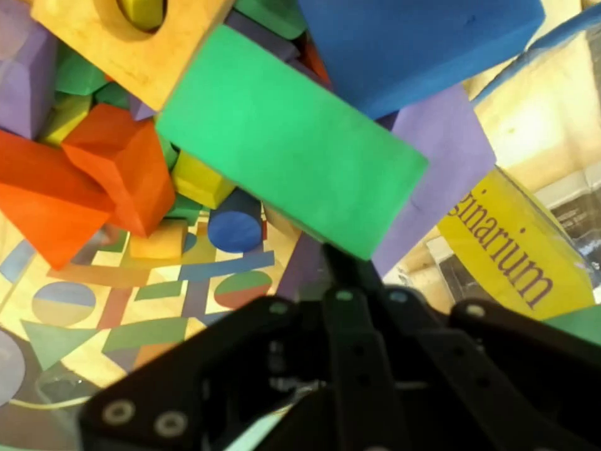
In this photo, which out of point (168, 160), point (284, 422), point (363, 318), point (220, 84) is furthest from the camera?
point (168, 160)

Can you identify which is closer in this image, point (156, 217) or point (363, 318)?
point (363, 318)

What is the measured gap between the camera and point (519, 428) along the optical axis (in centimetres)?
7.6

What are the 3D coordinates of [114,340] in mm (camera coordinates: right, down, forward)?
(-109, 67, 261)

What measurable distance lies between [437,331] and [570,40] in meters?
0.369

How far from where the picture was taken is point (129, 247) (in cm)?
31.3

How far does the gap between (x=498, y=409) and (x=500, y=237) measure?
18.7 centimetres

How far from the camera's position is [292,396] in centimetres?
12.2

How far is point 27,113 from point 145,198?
0.076m

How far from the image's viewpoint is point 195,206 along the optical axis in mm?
316

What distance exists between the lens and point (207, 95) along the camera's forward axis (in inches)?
5.61

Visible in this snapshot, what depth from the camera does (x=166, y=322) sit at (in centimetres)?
27.5

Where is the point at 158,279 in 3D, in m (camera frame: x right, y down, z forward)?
(-0.097, 0.037, 0.305)

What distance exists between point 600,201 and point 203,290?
1.219ft

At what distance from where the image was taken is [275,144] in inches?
5.69

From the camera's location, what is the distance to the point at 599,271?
0.639 feet

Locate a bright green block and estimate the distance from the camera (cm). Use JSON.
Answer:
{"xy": [294, 138], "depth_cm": 14.5}

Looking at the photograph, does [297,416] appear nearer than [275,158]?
Yes
